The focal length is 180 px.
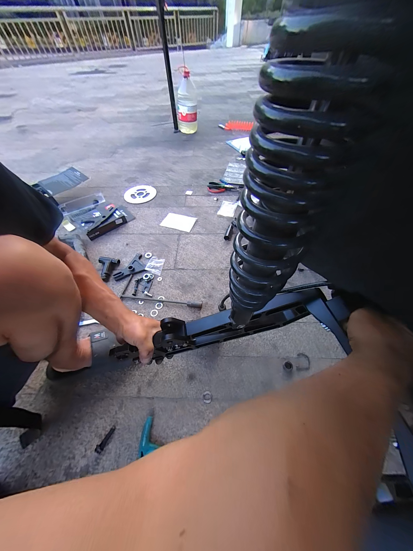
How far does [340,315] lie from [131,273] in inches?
24.15

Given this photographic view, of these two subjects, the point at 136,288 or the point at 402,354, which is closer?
the point at 402,354

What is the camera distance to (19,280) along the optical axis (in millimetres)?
186

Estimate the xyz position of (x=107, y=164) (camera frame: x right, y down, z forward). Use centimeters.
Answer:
(-62.6, -70.0, 111.5)

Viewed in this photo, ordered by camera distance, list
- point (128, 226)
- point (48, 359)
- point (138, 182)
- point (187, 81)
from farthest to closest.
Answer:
point (187, 81) > point (138, 182) > point (128, 226) > point (48, 359)

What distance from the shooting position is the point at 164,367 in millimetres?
481

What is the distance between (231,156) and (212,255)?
868 millimetres

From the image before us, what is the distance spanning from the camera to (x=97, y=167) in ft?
3.605

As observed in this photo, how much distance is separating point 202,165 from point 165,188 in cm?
31.9

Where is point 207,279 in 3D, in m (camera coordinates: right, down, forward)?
(0.004, 0.015, 0.640)

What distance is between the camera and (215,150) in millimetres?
1218

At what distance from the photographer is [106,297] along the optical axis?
34.4 centimetres

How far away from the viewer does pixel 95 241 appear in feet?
2.444

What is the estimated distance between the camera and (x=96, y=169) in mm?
1093

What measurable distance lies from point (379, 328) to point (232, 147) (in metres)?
1.425

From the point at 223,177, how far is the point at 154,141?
2.473 feet

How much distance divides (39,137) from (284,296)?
2191 mm

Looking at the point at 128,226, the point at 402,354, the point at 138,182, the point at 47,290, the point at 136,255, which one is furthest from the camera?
the point at 138,182

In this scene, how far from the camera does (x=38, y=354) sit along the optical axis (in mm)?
260

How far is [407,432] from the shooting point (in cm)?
18.0

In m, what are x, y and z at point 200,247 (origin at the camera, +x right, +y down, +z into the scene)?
(-0.025, -0.114, 0.728)

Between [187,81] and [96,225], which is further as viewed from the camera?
[187,81]
